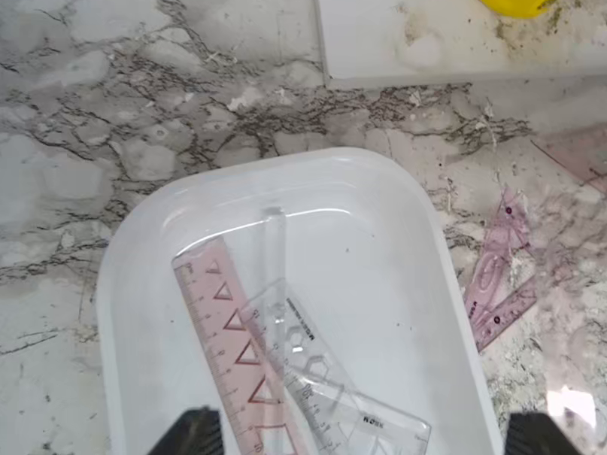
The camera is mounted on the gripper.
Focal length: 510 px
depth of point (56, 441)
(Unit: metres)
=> 0.293
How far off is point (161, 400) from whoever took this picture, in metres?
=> 0.295
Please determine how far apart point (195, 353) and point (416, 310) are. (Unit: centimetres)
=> 12.9
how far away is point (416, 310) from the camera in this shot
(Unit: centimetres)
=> 31.3
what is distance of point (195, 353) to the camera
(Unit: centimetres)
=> 30.1
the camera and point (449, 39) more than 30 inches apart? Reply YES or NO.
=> NO
